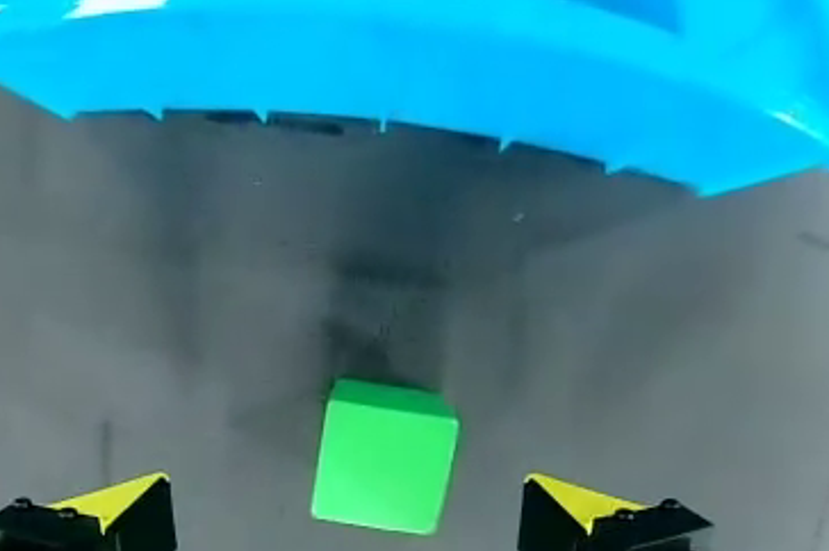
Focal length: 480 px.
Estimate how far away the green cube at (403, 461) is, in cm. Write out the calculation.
Real span: about 3.0 cm
Opposite edges: (318, 447), (451, 469)
Apparent span = sqrt((451 - 318)^2 + (469 - 447)^2) = 135 px
Distance from the camera = focal length * real span / apparent span = 480 * 3.0 / 135 = 10.7 cm
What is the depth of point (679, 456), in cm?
12.8
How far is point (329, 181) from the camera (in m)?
0.130
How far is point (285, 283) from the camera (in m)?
0.132
